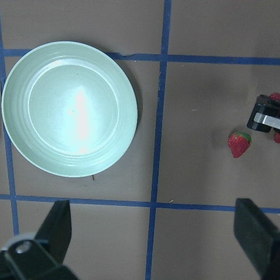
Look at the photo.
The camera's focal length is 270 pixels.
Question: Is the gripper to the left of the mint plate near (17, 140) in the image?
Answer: no

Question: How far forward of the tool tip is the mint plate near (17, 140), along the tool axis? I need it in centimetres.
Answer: 25.1 cm

